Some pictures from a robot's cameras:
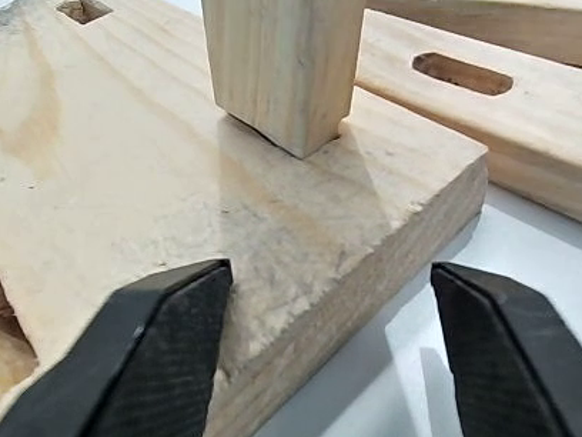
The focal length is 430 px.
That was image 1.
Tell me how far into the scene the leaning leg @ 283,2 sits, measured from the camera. About 9 centimeters
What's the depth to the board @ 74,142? About 14 centimeters
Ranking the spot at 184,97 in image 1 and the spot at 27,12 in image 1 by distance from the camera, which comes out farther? The spot at 27,12 in image 1
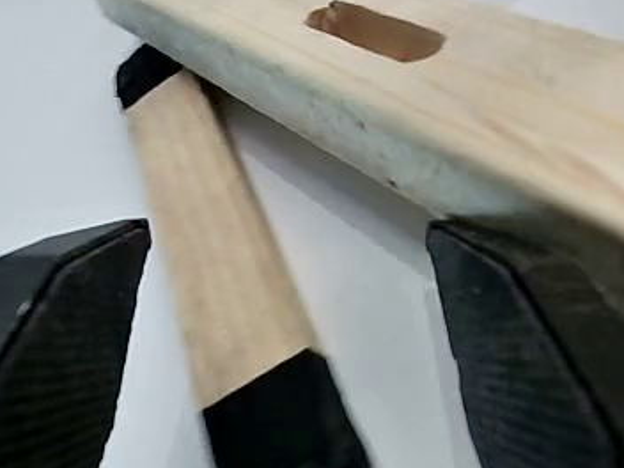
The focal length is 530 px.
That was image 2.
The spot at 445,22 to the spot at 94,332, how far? About 8 centimeters
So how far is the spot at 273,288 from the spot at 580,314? About 6 centimeters
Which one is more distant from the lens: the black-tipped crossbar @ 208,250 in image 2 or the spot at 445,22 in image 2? The black-tipped crossbar @ 208,250 in image 2
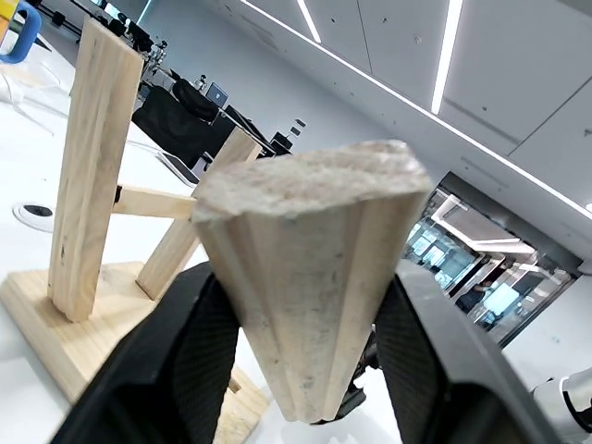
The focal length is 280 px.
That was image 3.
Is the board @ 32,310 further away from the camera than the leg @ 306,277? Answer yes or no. Yes
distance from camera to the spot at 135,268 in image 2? About 9 centimeters
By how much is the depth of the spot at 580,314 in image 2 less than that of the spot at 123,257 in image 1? 4 centimeters
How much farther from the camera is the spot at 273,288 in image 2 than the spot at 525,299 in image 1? 4 centimeters
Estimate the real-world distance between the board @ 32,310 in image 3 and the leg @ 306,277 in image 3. About 28 centimeters
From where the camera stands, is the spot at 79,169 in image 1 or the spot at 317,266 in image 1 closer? The spot at 317,266 in image 1
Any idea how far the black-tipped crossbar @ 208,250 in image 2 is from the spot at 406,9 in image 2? About 7 centimeters
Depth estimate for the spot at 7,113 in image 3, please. About 50 centimeters
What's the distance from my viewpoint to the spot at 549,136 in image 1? About 11 centimeters
